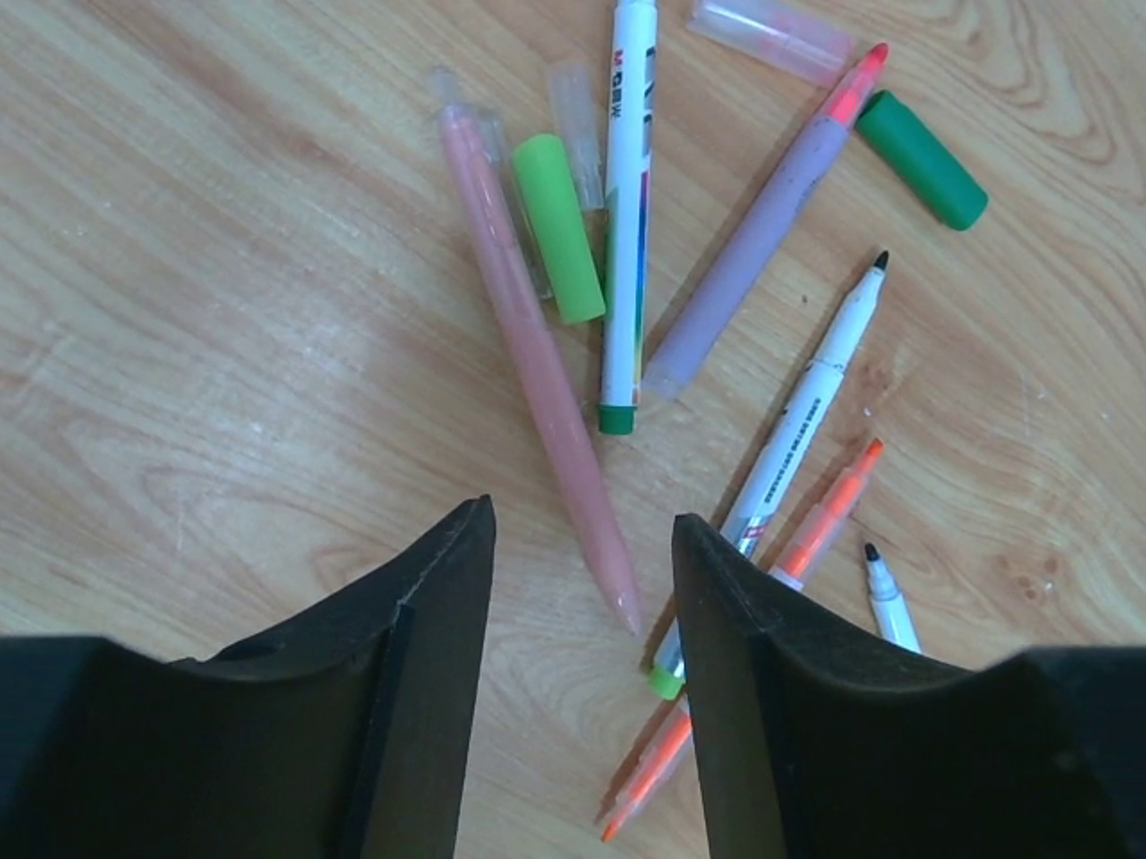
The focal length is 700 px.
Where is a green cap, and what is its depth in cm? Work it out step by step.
Pixel: (889, 126)
Edges: (868, 104), (976, 218)
Size in pixels = √((976 − 868)² + (218 − 104)²) = 157 px
Actual size ≈ 4.2 cm
Distance = focal length × actual size / size in pixels = 700 × 4.2 / 157 = 18.7 cm
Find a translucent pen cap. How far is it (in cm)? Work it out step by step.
Pixel: (570, 99)
Edges: (565, 64), (590, 210)
Size in pixels = √((590 − 565)² + (210 − 64)²) = 148 px
Actual size ≈ 3.5 cm
Distance = focal length × actual size / size in pixels = 700 × 3.5 / 148 = 16.6 cm
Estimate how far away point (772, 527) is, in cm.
19.7
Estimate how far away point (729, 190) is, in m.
0.179
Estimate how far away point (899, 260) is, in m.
0.192
